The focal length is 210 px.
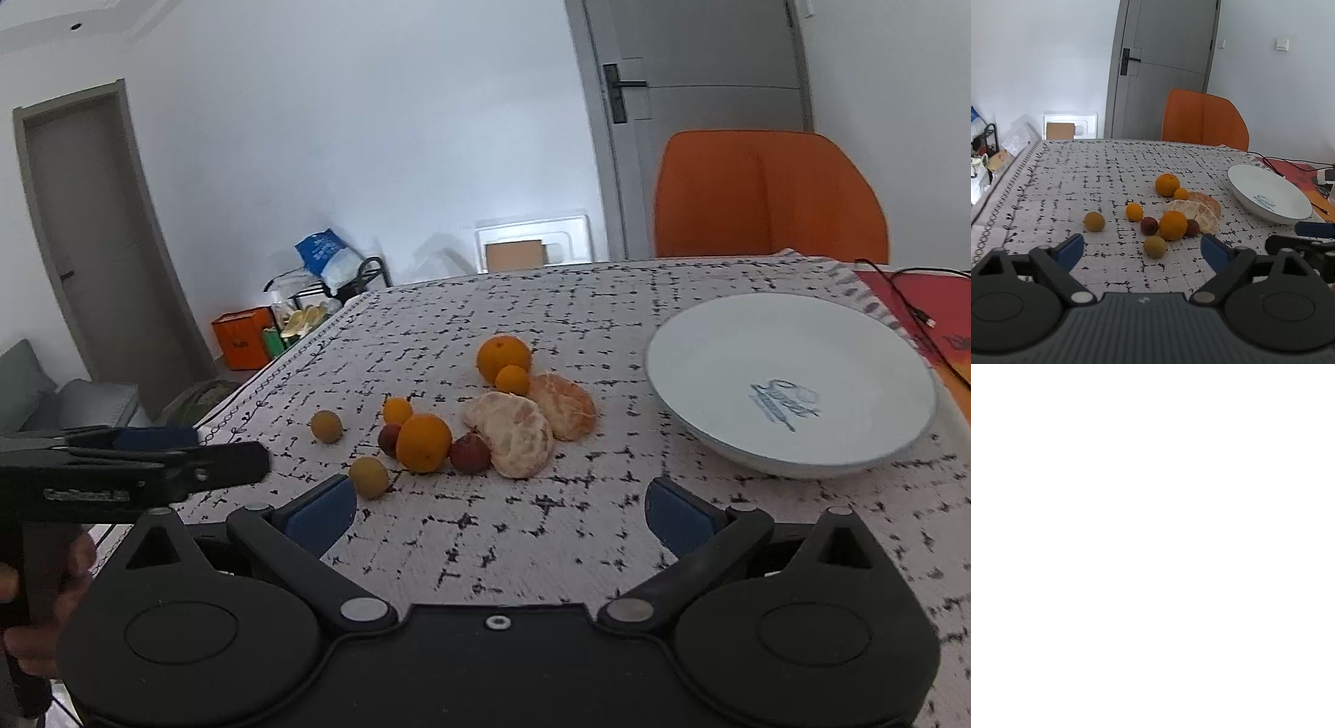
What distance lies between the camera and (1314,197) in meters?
0.492

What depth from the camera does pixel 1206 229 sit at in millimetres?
286

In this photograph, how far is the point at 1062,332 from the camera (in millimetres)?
39

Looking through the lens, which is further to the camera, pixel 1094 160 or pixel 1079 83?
pixel 1079 83

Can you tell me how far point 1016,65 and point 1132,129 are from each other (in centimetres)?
117.8

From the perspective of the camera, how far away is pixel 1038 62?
4.204ft

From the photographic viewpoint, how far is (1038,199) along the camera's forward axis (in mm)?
288

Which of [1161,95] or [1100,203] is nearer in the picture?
[1100,203]

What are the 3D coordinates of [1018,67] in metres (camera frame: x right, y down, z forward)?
(-1.074, -0.942, 1.243)

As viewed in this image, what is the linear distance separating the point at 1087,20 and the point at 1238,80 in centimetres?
126.5

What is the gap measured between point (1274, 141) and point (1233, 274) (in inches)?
49.82

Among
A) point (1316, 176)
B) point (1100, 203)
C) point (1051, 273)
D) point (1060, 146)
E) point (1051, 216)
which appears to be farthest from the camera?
point (1316, 176)

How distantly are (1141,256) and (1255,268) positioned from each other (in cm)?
17.7

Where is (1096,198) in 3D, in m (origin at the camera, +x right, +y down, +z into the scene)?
(-0.088, 0.026, 0.315)

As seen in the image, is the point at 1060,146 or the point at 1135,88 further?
the point at 1135,88

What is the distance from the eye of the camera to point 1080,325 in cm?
4.3

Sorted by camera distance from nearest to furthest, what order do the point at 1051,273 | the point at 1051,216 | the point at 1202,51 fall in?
1. the point at 1051,273
2. the point at 1051,216
3. the point at 1202,51

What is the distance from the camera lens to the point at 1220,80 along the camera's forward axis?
1.555 m

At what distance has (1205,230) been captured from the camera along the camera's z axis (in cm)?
28.6

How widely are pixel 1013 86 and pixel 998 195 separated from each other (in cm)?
158.7

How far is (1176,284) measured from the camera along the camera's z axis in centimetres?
21.0

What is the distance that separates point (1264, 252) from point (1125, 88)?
1.637 metres

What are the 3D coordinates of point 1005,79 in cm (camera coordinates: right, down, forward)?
(-120.4, -86.4, 124.8)
